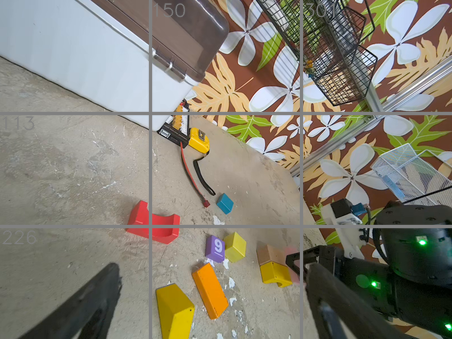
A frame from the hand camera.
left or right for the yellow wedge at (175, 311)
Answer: left
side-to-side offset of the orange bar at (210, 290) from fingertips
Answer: 0.3 cm to the left
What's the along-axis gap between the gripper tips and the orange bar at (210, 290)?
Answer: 9.8 cm
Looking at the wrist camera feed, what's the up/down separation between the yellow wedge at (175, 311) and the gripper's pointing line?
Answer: 13.0 cm down
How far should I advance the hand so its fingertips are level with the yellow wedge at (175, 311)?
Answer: 5.5 cm
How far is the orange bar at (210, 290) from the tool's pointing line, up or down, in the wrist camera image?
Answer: 16.6 cm down
